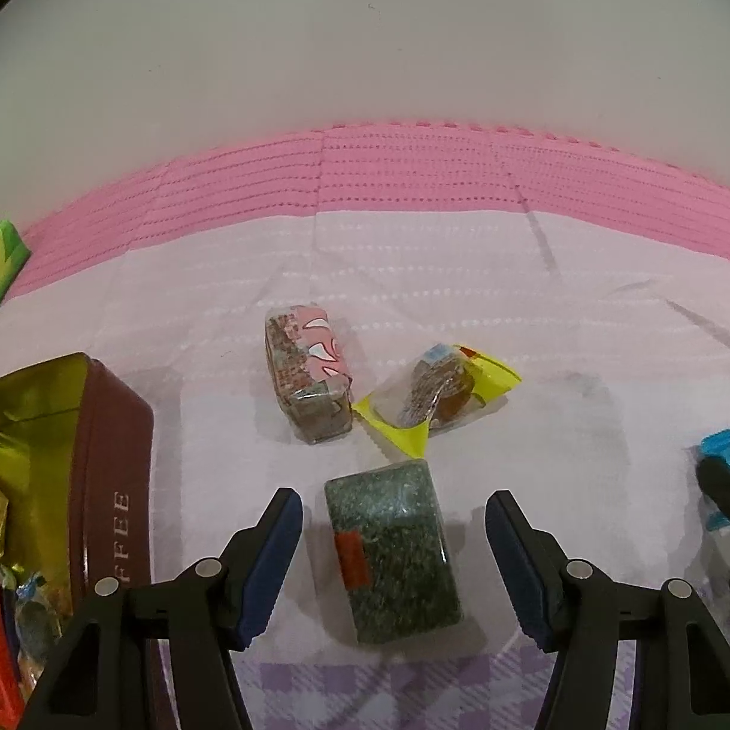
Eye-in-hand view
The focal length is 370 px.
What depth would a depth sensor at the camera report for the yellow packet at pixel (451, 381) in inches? 5.3 in
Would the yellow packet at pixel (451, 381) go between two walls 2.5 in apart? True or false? True
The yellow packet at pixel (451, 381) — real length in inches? 2.0 in
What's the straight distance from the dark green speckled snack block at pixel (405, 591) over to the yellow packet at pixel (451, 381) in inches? 3.0 in
